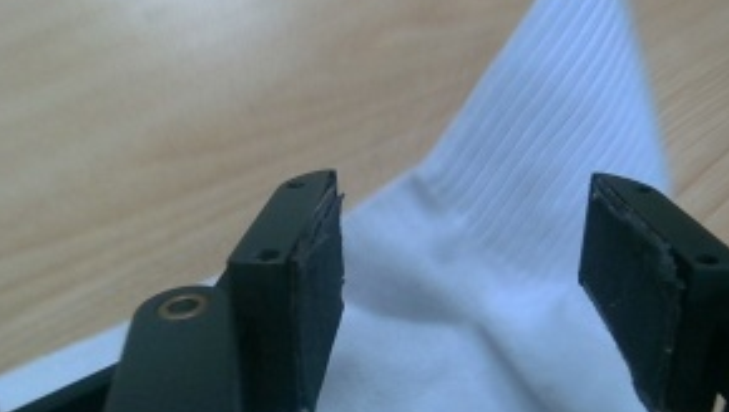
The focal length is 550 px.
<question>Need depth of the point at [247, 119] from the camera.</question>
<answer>Roughly 17 cm from the viewpoint.</answer>
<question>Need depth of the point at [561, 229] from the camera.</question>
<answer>Roughly 14 cm from the viewpoint.</answer>
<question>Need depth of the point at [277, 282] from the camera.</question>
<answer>Roughly 8 cm from the viewpoint.</answer>
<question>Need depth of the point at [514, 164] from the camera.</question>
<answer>Roughly 15 cm from the viewpoint.</answer>
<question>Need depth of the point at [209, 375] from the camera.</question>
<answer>Roughly 6 cm from the viewpoint.</answer>
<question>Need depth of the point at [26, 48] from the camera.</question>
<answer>Roughly 19 cm from the viewpoint.</answer>
